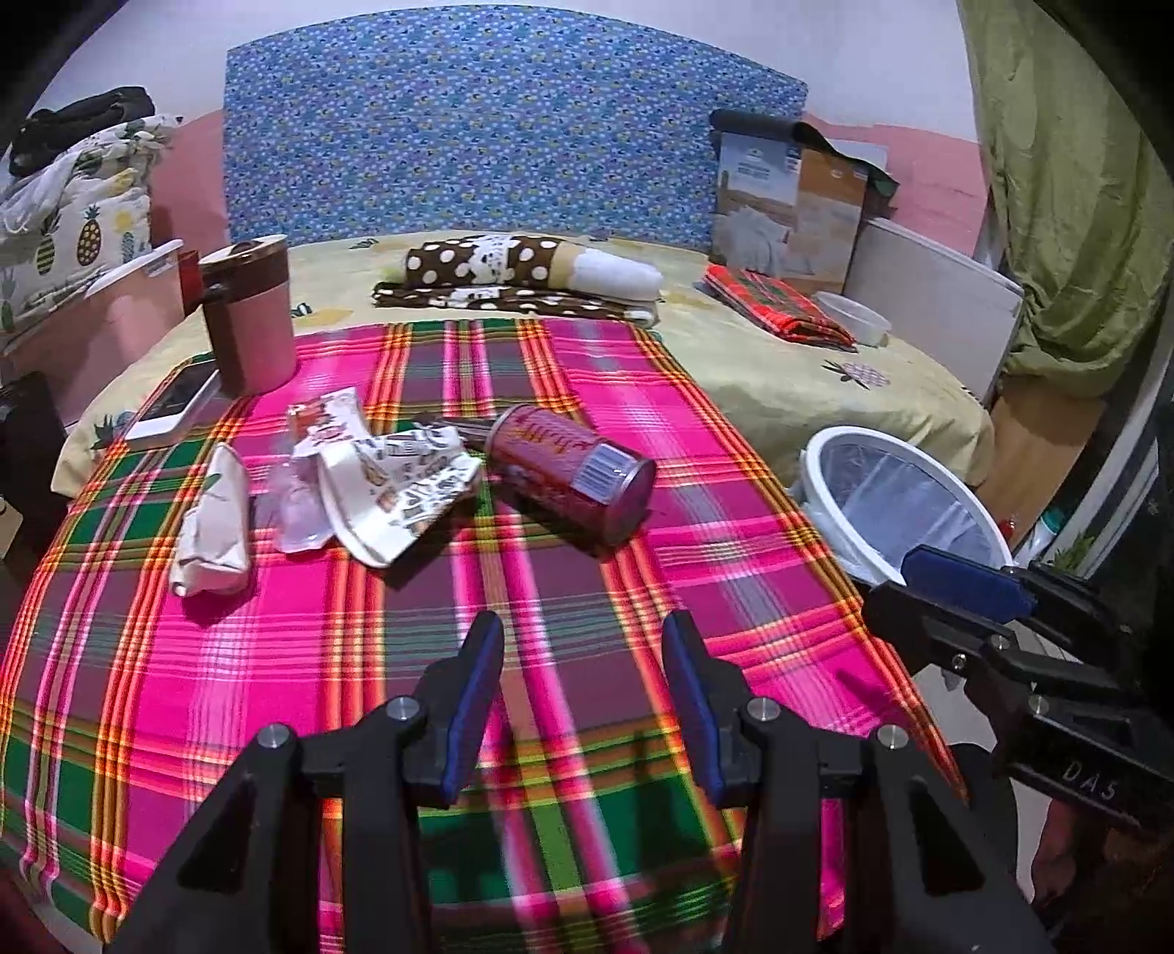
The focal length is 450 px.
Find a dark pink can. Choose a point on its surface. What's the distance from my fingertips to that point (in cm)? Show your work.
Where the fingertips would meet: pixel (580, 624), depth ≈ 13.1 cm
Dark pink can: pixel (556, 461), depth ≈ 22.7 cm
Ahead = object depth - fingertip depth = 22.7 - 13.1 = 9.6 cm
Right of the fingertips ≈ -1.2 cm
Down from the fingertips ≈ -5.7 cm
Straight-line distance = √(ahead² + right² + down²) = √(9.6² + (-1.2)² + (-5.7)²) = 11.2 cm
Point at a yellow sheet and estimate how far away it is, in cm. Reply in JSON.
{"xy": [780, 392], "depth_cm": 63.4}
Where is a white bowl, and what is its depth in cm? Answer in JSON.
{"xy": [862, 323], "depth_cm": 94.6}
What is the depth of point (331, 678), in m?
0.165
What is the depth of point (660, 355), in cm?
45.3
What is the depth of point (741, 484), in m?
0.301
